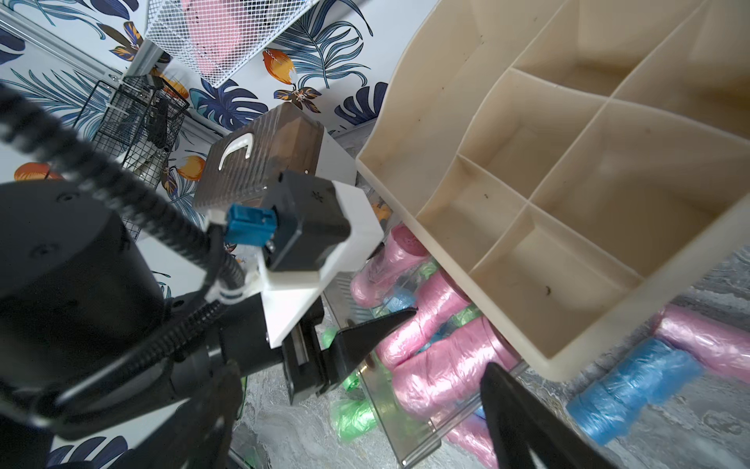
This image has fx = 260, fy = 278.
- Which direction, right or left, would you tug the beige organiser at <587, 222> to get it nearer the middle of the image?
- Left.
- Scanning this image left to right, as in English, would you reach the beige organiser at <587, 222> before or after the centre?
- After.
- If the gripper must move toward the pink roll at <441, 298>, should it shift left or right in the camera image?
- Right.
